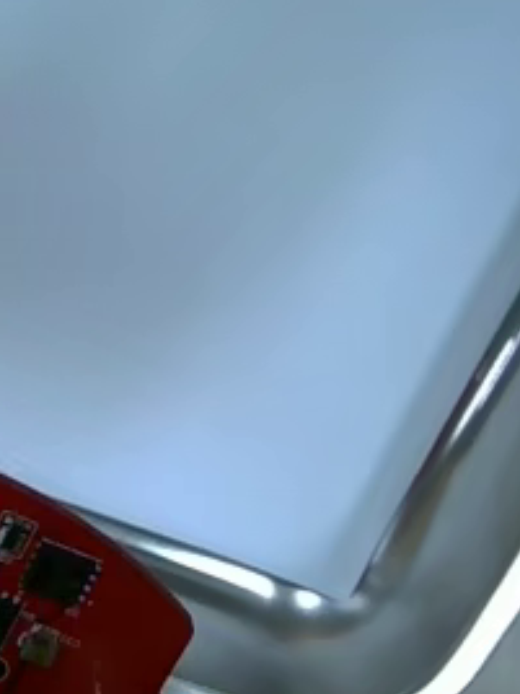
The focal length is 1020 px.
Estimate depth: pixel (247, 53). 20 centimetres.
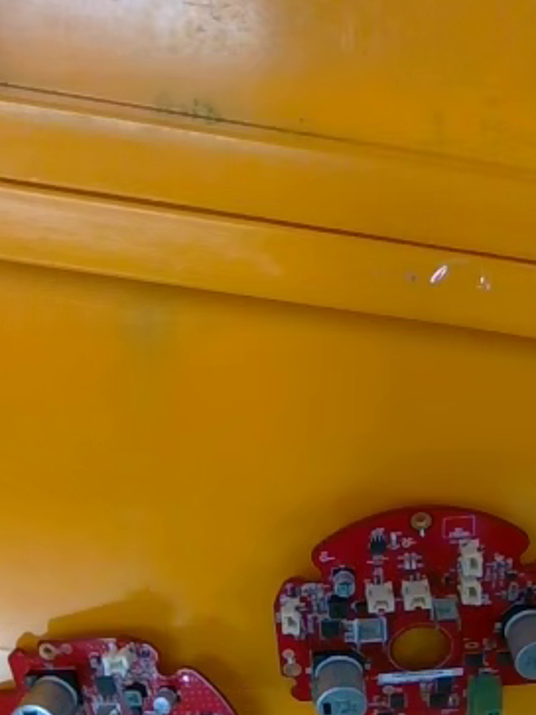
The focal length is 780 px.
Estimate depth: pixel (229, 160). 16 centimetres.
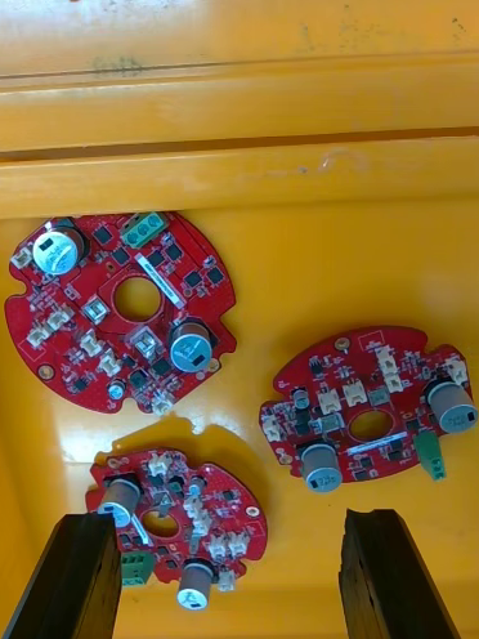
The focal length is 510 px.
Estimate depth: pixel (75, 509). 27 centimetres.
